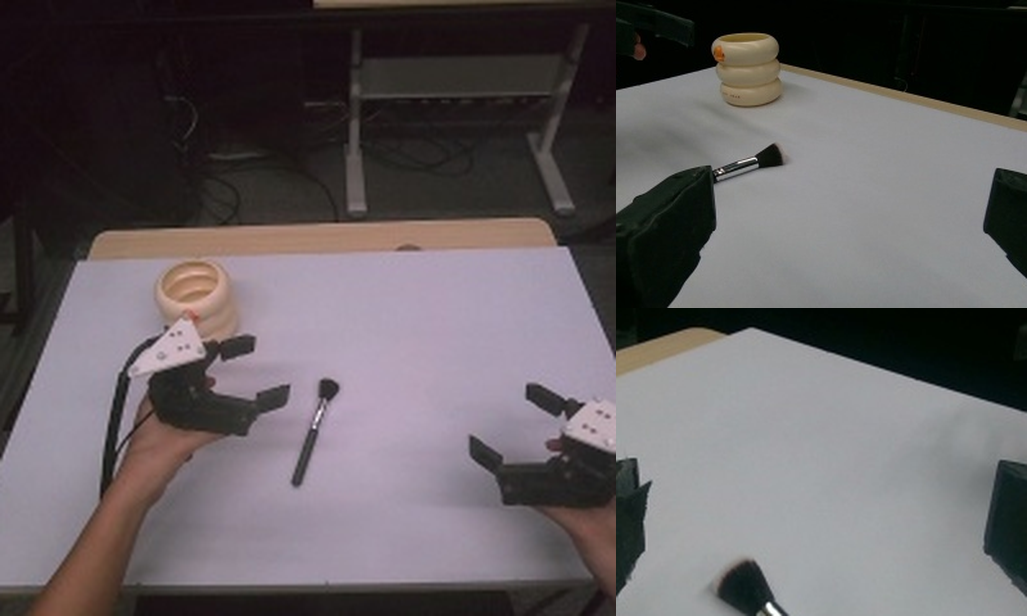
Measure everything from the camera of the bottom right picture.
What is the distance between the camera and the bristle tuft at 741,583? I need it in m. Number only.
0.228

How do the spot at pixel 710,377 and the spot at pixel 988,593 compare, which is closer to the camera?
spot at pixel 988,593

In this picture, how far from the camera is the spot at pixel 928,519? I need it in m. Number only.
0.328

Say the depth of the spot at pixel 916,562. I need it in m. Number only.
0.290

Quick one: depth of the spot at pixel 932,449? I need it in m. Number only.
0.412

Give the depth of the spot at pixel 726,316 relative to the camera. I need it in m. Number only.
1.513

